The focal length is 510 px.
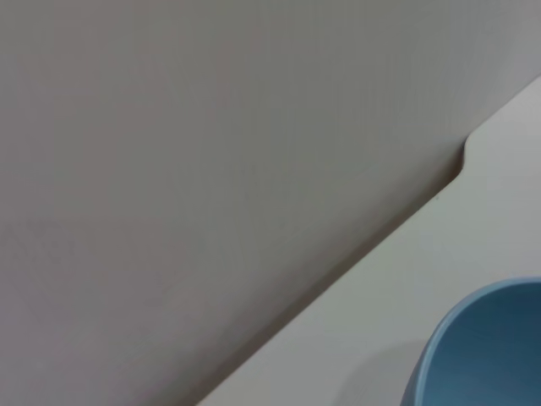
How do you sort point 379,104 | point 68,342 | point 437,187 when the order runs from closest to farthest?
point 68,342 → point 379,104 → point 437,187

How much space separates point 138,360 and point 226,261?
0.078m

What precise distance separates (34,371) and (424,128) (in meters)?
0.317

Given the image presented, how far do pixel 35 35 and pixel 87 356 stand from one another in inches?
6.72

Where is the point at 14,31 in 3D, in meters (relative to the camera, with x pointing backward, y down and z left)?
(-0.180, -0.060, 0.086)

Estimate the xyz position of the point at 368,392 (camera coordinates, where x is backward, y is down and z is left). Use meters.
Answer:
(-0.311, 0.113, -0.062)

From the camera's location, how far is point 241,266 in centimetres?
33.2

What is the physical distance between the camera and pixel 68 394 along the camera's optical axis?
0.932 ft

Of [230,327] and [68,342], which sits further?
[230,327]

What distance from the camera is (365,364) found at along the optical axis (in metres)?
0.324

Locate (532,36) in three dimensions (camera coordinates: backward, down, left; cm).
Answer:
(-45.8, -14.9, -23.5)

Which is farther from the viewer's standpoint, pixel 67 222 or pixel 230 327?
pixel 230 327

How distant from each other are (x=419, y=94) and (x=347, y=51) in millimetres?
101

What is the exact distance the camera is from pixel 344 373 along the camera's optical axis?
323mm

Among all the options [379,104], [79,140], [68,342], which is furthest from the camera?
[379,104]

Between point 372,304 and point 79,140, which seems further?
point 372,304

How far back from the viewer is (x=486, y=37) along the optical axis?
0.404 metres

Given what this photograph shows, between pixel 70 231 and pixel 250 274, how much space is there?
0.139 m

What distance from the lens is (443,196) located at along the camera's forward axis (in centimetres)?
41.7

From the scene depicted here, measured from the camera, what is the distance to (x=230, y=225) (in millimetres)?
305

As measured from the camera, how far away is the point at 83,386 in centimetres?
28.8

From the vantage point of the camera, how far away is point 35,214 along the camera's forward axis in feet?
0.717

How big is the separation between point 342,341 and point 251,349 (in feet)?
0.263
